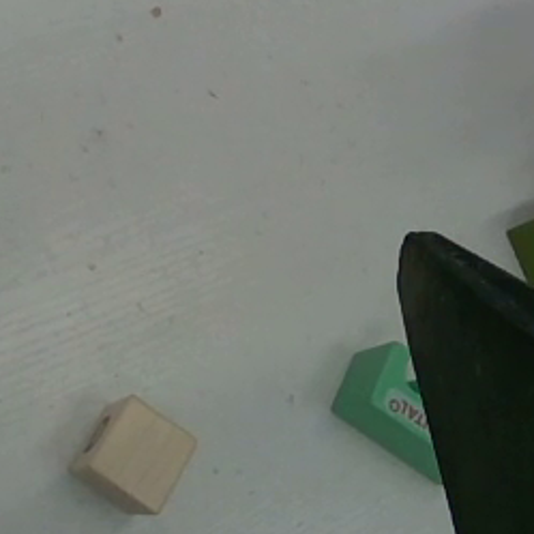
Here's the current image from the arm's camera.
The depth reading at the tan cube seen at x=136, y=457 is 287 millimeters.
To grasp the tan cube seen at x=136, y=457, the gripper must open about 33 millimeters.
